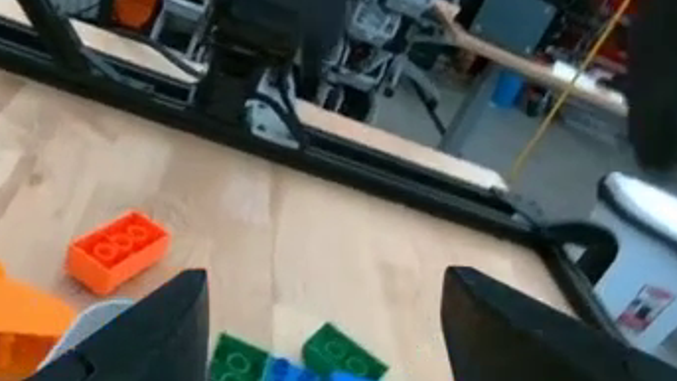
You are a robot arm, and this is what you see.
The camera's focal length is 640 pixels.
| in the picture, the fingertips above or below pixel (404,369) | above |
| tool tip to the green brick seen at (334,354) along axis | 228 mm |
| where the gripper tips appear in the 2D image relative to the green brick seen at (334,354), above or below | above |
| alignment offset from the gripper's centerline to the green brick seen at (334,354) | right by 33 mm and down by 176 mm |
